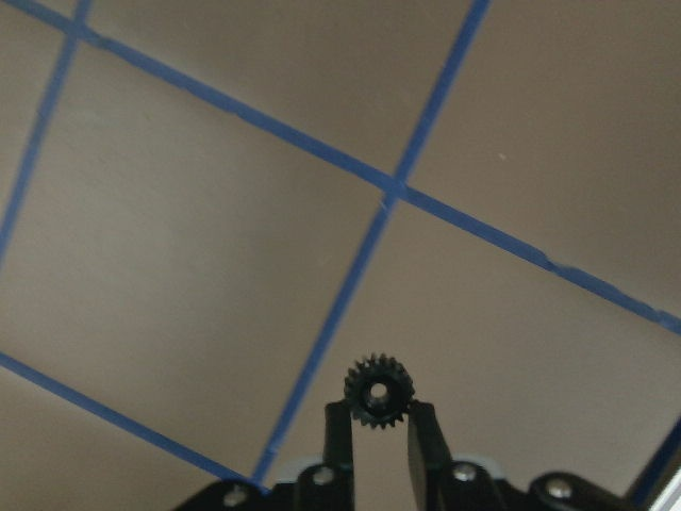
Q1. Estimate the distance between the camera and the surface at (x=482, y=268).
A1. 0.329 m.

Q2. Estimate the distance between the camera and the surface at (x=614, y=212).
A2. 0.317 m.

Q3. Estimate the distance between the camera and the surface at (x=284, y=308).
A3. 0.345 m.

Q4. Estimate the distance between the camera and the surface at (x=577, y=257).
A4. 0.322 m.

Q5. Estimate the distance between the camera and the surface at (x=310, y=101).
A5. 0.325 m.

Q6. Estimate the distance between the camera and the surface at (x=560, y=230).
A6. 0.321 m.

Q7. how far away is the surface at (x=490, y=316) from the camera in this shot
A7. 0.332 m.

